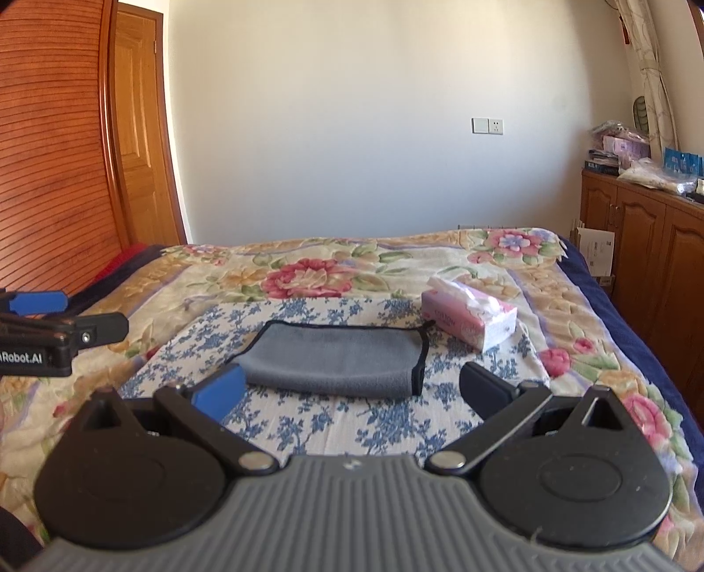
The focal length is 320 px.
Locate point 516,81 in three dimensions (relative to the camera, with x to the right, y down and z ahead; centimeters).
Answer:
(88.6, -112.5, 134.3)

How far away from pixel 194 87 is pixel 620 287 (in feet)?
8.773

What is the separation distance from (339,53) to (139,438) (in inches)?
75.54

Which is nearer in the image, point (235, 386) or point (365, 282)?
point (235, 386)

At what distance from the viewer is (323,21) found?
1364mm

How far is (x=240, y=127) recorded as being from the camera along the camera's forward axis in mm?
1722

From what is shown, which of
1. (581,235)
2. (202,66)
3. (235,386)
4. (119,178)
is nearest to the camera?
(235,386)

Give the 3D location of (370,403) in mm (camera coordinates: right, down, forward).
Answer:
(23, 155, 419)

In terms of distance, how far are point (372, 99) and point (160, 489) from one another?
6.050 feet

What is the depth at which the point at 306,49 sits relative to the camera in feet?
4.777

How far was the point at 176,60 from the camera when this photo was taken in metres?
1.547

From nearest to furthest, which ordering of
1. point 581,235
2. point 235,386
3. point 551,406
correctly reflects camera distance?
point 551,406
point 235,386
point 581,235

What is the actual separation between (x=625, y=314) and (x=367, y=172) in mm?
1540

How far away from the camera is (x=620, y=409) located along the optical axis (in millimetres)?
62

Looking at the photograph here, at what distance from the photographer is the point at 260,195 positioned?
1899 mm

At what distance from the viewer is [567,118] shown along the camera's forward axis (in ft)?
4.456

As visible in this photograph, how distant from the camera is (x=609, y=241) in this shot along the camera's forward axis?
122.3cm

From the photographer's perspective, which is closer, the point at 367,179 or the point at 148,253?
the point at 148,253

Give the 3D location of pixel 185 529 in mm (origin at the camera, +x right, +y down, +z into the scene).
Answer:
(-26, 38, 35)

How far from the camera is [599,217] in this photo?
133.5 centimetres

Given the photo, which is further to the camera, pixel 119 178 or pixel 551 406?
pixel 119 178

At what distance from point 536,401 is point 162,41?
2.578 meters

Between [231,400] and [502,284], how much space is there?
2.498 feet
